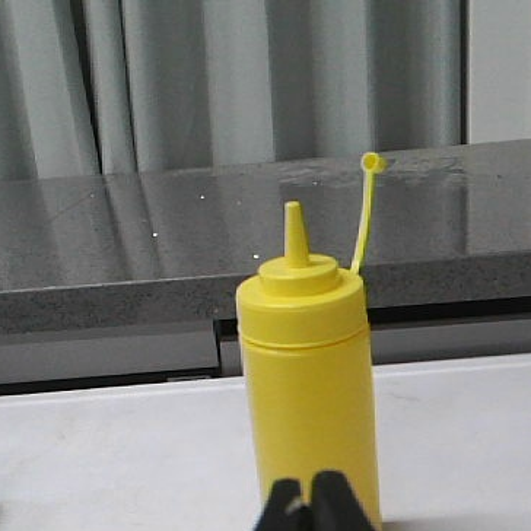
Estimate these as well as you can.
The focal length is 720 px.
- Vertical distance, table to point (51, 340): 1.8 inches
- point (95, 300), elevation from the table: 3.3 inches
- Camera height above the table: 10.5 inches
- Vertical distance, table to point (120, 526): 0.0 inches
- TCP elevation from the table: 7.7 inches
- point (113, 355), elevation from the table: 1.0 inches
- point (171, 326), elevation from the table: 1.9 inches
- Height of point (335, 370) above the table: 5.2 inches
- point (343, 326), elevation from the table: 5.9 inches
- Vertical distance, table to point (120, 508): 0.0 inches
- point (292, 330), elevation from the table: 6.0 inches
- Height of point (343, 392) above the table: 4.7 inches
